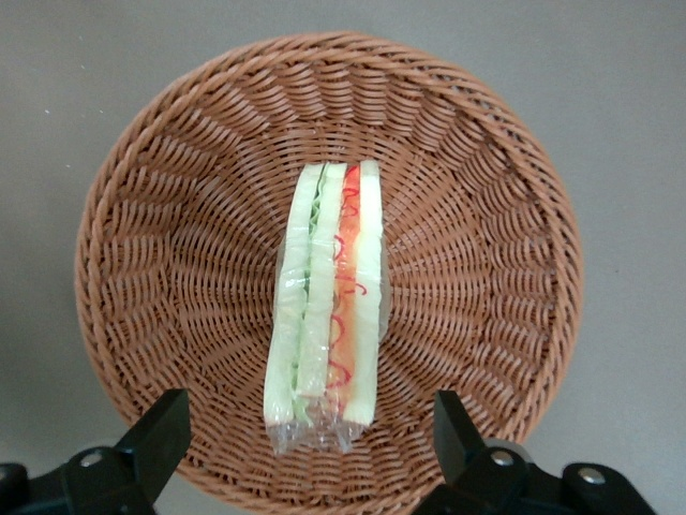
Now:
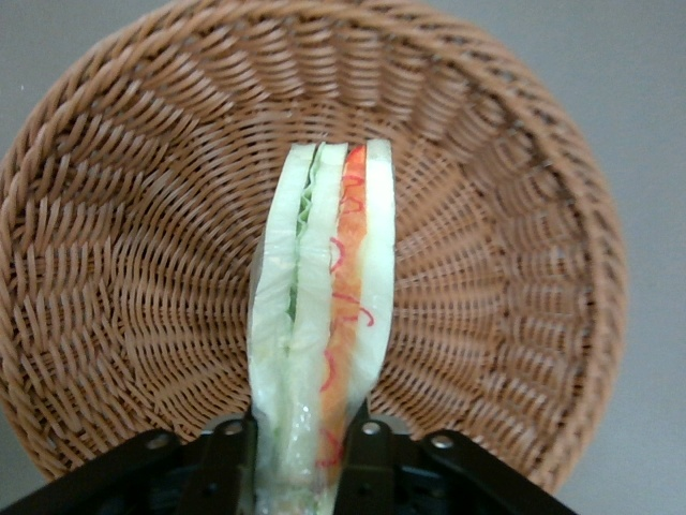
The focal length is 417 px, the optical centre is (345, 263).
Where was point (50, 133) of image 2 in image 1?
[135, 150]
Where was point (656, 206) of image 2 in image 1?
[618, 205]
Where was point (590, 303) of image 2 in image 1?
[553, 282]
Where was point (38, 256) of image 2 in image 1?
[119, 245]
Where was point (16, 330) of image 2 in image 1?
[103, 303]
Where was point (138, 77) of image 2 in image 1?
[200, 107]
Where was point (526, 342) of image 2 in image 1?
[507, 317]
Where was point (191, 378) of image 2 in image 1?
[232, 346]
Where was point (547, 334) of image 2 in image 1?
[522, 309]
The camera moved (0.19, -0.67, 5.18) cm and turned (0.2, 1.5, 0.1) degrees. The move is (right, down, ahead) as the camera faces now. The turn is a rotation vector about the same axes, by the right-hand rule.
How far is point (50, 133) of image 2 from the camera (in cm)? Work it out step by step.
Same point in image 1: (135, 150)
Lens distortion: small
Corrected for the turn = (135, 150) rotated by (-0.2, -1.5, -0.1) degrees = (121, 150)
Disparity in x = 121 - 50 = 71 px
Pixels from centre = 121 - 345 = -224 px
Depth = (focal length * move right - pixels from centre * move ahead) / disparity = (417 * 0.19 - (-224) * 5.18) / 71 = (79.23 - (-1160.32)) / 71 = 1239.55 / 71 = 17.5 cm
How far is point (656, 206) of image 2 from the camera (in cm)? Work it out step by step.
Same point in image 1: (618, 205)
Lens distortion: small
Corrected for the turn = (618, 205) rotated by (-0.2, -1.5, -0.1) degrees = (602, 207)
Disparity in x = 602 - 656 = -54 px
Pixels from centre = 602 - 345 = 257 px
Depth = (focal length * move right - pixels from centre * move ahead) / disparity = (417 * 0.19 - 257 * 5.18) / (-54) = (79.23 - 1331.26) / (-54) = -1252.03 / (-54) = 23.2 cm
